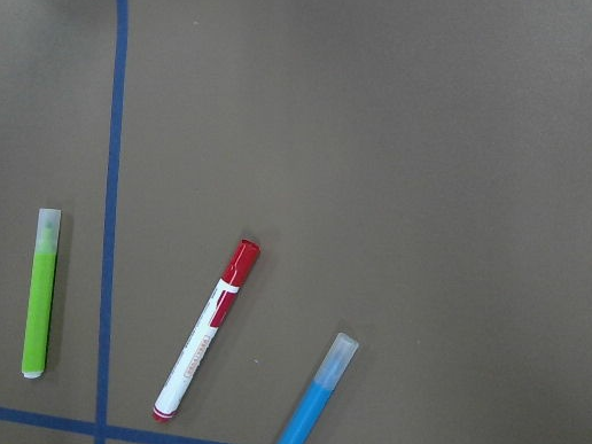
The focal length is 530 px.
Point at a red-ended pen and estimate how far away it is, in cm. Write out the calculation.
Location: (234, 275)
Edge pixels: (158, 420), (251, 242)
Apparent size = √((251 - 158)² + (420 - 242)²) = 201 px
Real size ≈ 14.4 cm
Depth = focal length · real size / apparent size = 530 · 14.4 / 201 = 38.0 cm
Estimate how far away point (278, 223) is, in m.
0.38
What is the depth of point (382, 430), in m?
0.35
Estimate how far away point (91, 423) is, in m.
0.41
